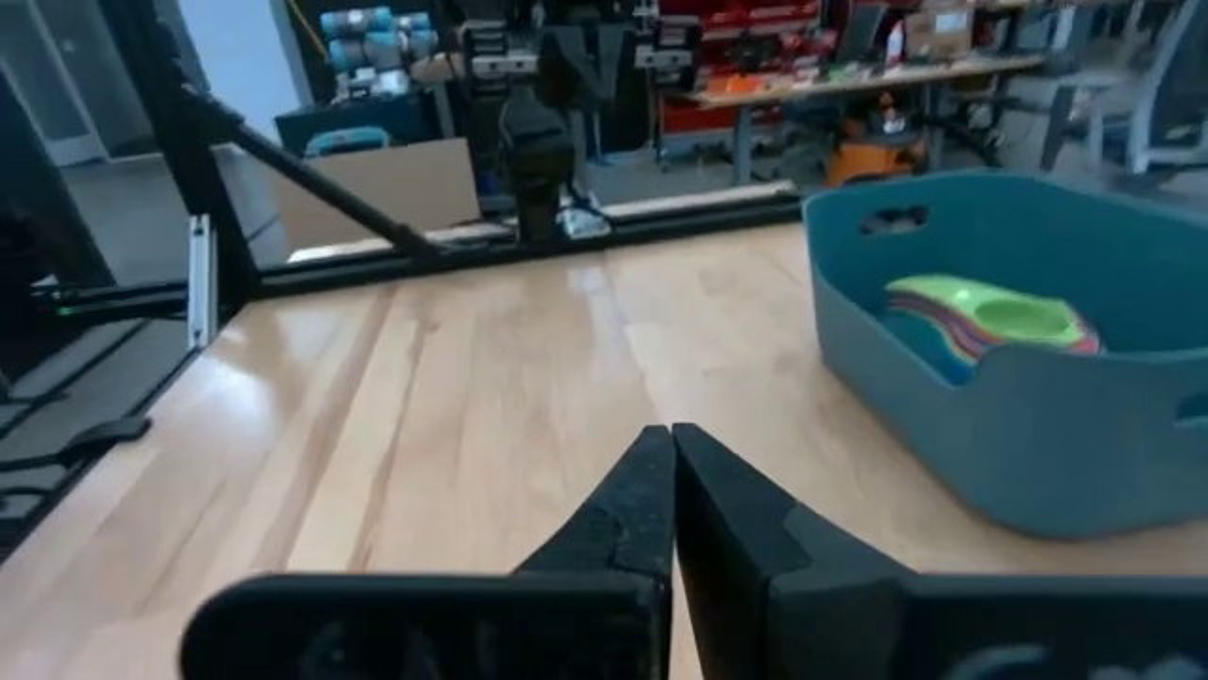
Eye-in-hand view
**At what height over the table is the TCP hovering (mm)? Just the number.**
194

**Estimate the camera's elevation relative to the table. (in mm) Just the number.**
264

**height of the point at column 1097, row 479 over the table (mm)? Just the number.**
53

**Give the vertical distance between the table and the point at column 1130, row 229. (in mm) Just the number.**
110

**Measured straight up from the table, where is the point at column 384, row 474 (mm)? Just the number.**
0

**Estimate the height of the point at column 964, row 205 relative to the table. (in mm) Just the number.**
98

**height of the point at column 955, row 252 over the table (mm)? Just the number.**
60

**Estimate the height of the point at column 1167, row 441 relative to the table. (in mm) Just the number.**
76

